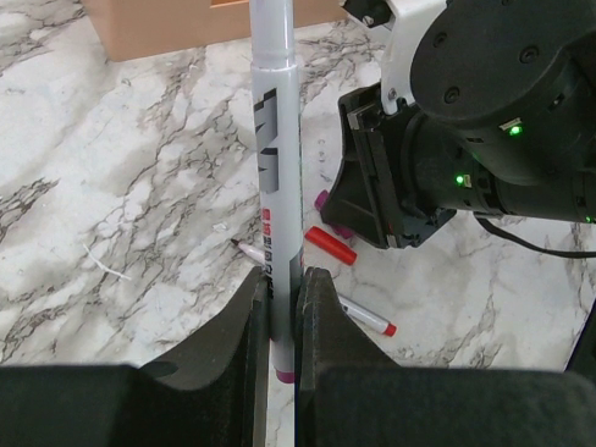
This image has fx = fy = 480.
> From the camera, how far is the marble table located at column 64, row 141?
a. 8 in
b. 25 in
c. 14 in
c
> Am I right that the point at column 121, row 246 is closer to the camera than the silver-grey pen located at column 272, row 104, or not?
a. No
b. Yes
a
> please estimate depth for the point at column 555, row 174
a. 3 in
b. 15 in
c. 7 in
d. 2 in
c
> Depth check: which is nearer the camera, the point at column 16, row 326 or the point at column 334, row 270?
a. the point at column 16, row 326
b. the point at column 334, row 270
a
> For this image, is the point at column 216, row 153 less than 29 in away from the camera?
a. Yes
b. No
a
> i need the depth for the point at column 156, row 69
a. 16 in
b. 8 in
a
